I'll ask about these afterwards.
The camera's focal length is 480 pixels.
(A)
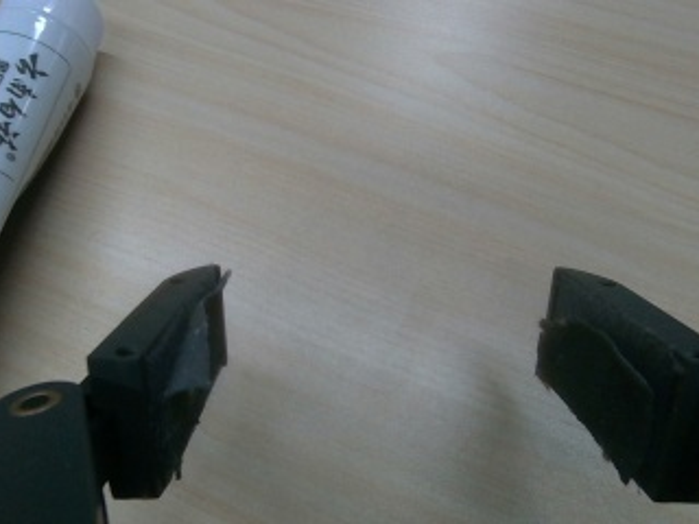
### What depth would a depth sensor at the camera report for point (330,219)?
~14.4 cm

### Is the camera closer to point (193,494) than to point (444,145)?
Yes

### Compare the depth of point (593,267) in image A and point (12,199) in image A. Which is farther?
Point (593,267) in image A

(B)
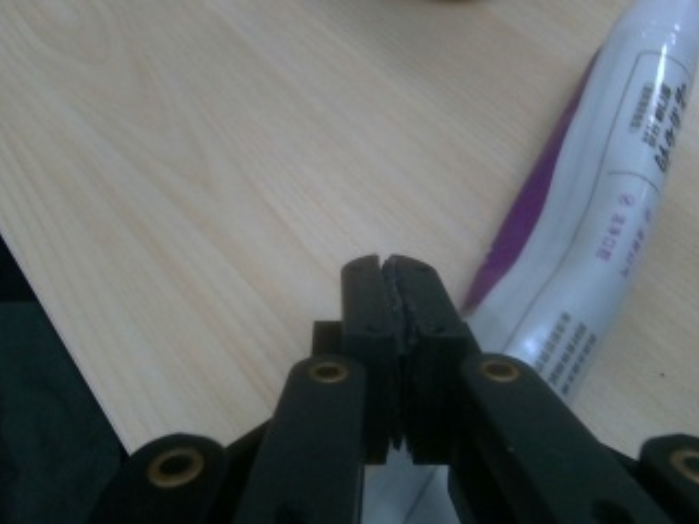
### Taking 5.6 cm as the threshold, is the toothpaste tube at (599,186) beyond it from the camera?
Yes

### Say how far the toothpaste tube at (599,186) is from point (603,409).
~6.0 cm

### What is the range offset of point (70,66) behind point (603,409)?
~5.6 cm

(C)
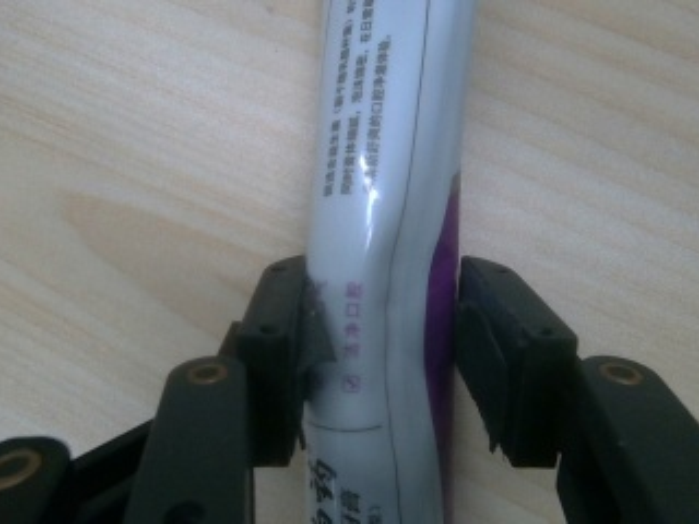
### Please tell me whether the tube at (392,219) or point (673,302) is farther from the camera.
Point (673,302)

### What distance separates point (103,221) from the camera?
~12.2 cm

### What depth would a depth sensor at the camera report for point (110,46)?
~12.3 cm

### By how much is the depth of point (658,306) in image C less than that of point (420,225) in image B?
3.2 cm

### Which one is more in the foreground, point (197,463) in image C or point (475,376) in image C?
Point (197,463) in image C

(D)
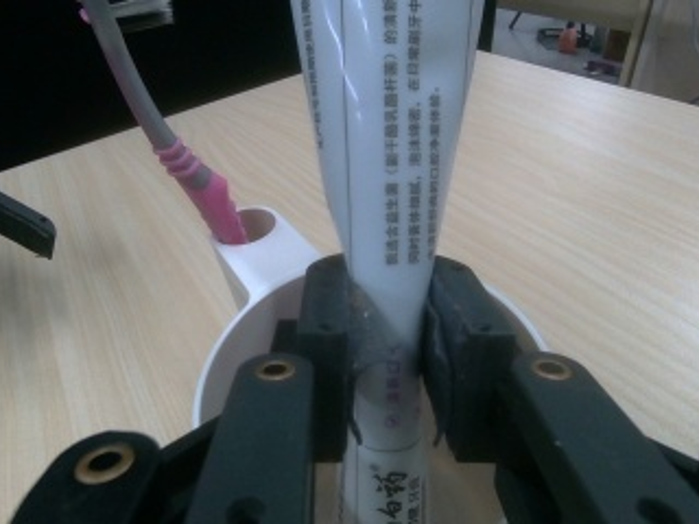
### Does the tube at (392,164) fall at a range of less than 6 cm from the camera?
No

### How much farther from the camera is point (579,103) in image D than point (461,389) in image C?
30.7 cm

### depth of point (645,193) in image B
~11.8 cm

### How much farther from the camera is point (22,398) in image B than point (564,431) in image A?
10.6 cm

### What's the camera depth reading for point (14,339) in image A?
~12.2 cm

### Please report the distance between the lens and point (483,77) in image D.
~48.3 cm

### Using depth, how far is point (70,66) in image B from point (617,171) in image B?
~19.8 cm

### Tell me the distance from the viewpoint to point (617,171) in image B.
~12.2 cm

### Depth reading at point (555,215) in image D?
~29.8 cm

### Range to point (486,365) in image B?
~7.2 cm

